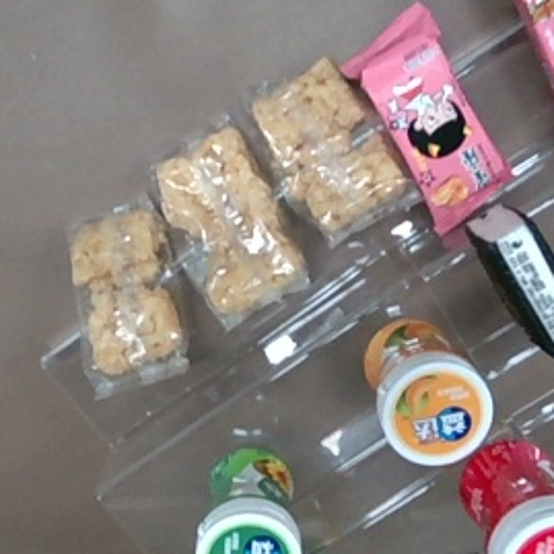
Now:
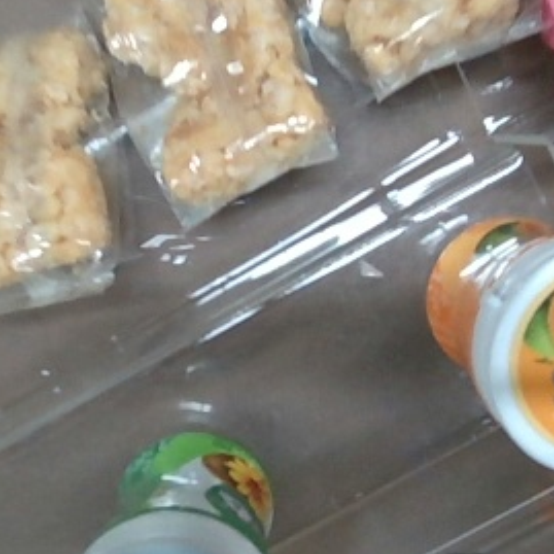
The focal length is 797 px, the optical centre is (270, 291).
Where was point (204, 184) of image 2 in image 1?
[235, 304]
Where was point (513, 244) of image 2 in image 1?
[399, 348]
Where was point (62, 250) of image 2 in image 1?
[158, 350]
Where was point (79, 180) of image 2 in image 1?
[162, 309]
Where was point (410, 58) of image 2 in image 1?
[347, 223]
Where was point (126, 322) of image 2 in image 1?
[192, 375]
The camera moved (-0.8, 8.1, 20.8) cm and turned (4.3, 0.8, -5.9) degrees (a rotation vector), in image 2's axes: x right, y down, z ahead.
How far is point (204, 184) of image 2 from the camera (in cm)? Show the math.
Match in image 1: (235, 304)
Lens distortion: small
Corrected for the turn = (235, 304) rotated by (-4.3, -0.8, 5.9) degrees = (219, 360)
Parallax in y = 360 − 184 = 176 px
Pixels from centre = 360 − 291 = 69 px
Depth = (focal length × move down − pixels from centre × move ahead) ÷ parallax = (797 × 8.1 − 69 × 20.8) ÷ 176 = (6455.7 − 1435.2) ÷ 176 = 5020.5 ÷ 176 = 28.5 cm
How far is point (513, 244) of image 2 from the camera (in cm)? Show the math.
Match in image 1: (399, 348)
Lens distortion: small
Corrected for the turn = (399, 348) rotated by (-4.3, -0.8, 5.9) degrees = (379, 421)
Parallax in y = 421 − 244 = 177 px
Pixels from centre = 421 − 291 = 130 px
Depth = (focal length × move down − pixels from centre × move ahead) ÷ parallax = (797 × 8.1 − 130 × 20.8) ÷ 177 = (6455.7 − 2704) ÷ 177 = 3751.7 ÷ 177 = 21.2 cm
